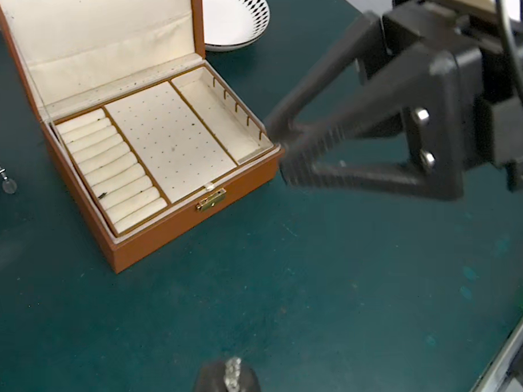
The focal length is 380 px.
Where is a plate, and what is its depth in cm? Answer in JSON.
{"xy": [236, 7], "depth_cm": 69.2}
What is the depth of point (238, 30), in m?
0.663
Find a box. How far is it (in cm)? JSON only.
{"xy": [160, 146], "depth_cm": 43.4}
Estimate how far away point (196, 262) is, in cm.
43.0
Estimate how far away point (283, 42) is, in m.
0.681
